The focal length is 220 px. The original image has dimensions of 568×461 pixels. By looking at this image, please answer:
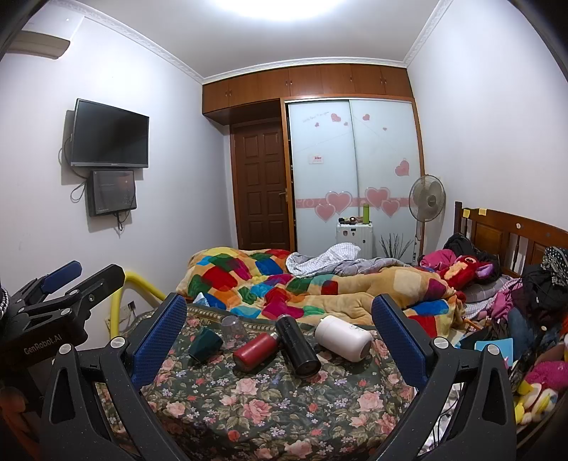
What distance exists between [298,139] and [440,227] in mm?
1744

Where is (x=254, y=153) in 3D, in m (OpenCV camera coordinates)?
(-0.323, -1.143, 2.945)

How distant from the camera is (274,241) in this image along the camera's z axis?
10.227 feet

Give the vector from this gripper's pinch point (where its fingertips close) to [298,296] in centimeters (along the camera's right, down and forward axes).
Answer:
(9.6, 24.4, 83.7)

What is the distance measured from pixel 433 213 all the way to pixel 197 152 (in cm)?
252.9

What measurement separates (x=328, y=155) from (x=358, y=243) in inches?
38.27

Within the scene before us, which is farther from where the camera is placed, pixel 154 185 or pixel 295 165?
pixel 295 165

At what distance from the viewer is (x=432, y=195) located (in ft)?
5.041

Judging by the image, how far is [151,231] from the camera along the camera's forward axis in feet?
5.260

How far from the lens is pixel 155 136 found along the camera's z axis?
1.579m

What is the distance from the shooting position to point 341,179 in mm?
2214

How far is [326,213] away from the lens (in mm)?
2321

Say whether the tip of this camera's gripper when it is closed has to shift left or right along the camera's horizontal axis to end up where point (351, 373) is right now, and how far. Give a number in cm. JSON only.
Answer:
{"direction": "right", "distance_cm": 16.9}

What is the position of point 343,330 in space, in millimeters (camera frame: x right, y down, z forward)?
(156, 224, 460)

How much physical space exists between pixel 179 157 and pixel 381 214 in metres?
2.194

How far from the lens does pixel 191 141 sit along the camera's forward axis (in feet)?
7.086

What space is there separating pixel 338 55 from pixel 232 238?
288.4cm

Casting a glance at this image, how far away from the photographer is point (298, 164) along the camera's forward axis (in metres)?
2.281

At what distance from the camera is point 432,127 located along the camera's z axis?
1.558 meters

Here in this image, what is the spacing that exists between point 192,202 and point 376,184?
6.491 feet

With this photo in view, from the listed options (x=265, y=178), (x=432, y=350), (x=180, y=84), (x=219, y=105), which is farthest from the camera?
(x=265, y=178)

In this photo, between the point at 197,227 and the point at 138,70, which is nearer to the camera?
the point at 138,70

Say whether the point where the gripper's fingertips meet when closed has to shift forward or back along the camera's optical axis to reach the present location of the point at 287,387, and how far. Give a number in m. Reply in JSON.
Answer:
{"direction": "forward", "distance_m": 0.265}

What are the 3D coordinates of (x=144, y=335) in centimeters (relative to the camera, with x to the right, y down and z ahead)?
(-5.7, 4.4, 7.4)

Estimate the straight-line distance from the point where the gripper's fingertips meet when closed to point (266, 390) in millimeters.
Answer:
399

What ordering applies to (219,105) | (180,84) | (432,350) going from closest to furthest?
(432,350) < (180,84) < (219,105)

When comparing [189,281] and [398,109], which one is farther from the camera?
[398,109]
